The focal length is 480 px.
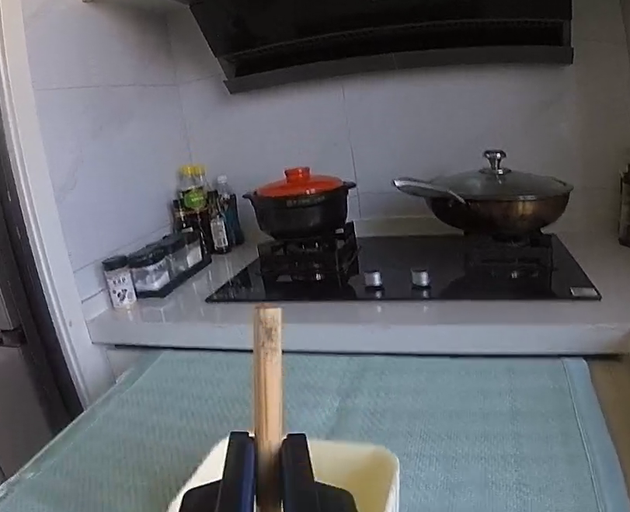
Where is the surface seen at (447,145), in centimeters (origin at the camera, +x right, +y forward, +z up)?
(34.6, 118.7, 29.0)

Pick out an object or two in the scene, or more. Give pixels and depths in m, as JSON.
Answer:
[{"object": "cream holder", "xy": [377, 481], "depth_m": 0.346}]

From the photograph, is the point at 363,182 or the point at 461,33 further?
the point at 363,182

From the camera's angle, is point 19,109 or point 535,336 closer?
point 535,336

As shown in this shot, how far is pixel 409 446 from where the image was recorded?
0.538 m

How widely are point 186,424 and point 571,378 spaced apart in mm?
566

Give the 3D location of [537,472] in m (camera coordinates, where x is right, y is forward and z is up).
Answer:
(0.256, 0.454, -0.231)

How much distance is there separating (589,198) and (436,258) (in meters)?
0.495

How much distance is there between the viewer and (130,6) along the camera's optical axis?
1.080 m

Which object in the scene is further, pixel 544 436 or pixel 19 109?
pixel 19 109

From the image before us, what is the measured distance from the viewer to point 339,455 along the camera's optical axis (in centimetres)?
37.4

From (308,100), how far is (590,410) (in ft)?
3.331

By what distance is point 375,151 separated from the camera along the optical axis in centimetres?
124.4

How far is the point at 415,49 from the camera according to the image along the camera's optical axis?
105.0cm

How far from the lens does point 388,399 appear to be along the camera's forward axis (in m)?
0.638

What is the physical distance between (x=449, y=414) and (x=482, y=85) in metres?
0.867

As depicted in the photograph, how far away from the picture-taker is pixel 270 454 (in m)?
0.116

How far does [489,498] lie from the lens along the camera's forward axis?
0.434 m
